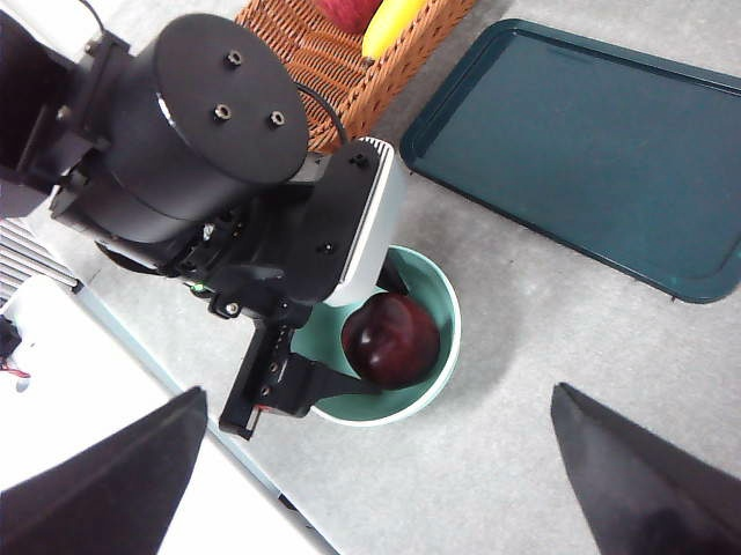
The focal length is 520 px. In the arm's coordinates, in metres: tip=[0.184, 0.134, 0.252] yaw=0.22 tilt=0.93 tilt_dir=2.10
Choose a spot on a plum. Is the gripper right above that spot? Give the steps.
Plum: pixel (391, 340)
Where the gripper would land: (522, 499)
Gap right in the picture ~ -0.058 m
Gap up in the picture ~ 0.085 m
Picture right, in the arm's axes = (cos(yaw), sin(yaw)) = (cos(0.22), sin(0.22)) = (0.976, 0.218)
Picture up, in the arm's axes = (-sin(yaw), cos(yaw)) = (-0.218, 0.976)
Move = gap right * picture right + gap up * picture up = -0.058 * (0.976, 0.218) + 0.085 * (-0.218, 0.976) = (-0.075, 0.070) m
Goal = tip + move = (0.184, 0.134) + (-0.075, 0.070) = (0.109, 0.204) m
Distance to move = sqrt((-0.075)**2 + 0.070**2) = 0.103 m
Lined up (within 0.02 m)? 0.103 >= 0.02, so no
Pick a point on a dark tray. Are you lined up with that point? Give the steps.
Dark tray: pixel (579, 150)
Where the gripper would land: (522, 499)
Gap right in the picture ~ 0.072 m
Gap up in the picture ~ 0.234 m
Picture right, in the arm's axes = (cos(yaw), sin(yaw)) = (cos(0.22), sin(0.22)) = (0.976, 0.218)
Picture up, in the arm's axes = (-sin(yaw), cos(yaw)) = (-0.218, 0.976)
Move = gap right * picture right + gap up * picture up = 0.072 * (0.976, 0.218) + 0.234 * (-0.218, 0.976) = (0.019, 0.244) m
Goal = tip + move = (0.184, 0.134) + (0.019, 0.244) = (0.203, 0.378) m
Distance to move = sqrt(0.019**2 + 0.244**2) = 0.245 m
Lined up (within 0.02 m)? 0.245 >= 0.02, so no
